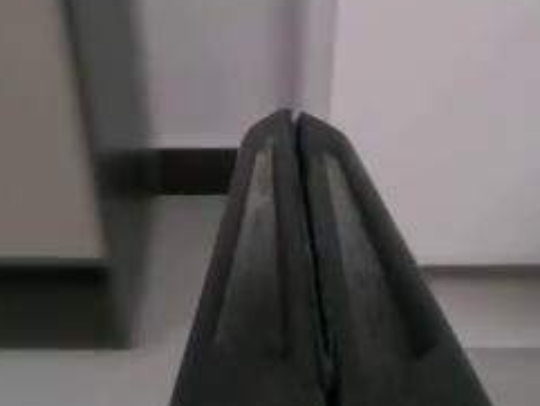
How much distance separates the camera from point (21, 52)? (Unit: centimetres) Somewhere near 53.0 centimetres.
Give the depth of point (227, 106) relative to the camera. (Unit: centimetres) Maybe 88.0 centimetres.
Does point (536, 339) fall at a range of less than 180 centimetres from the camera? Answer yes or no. yes
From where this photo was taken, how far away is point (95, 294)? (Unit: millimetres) 757 millimetres.
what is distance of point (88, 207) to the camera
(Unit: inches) Its depth is about 24.8 inches.
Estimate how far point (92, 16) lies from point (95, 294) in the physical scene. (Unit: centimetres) ~30.4 centimetres
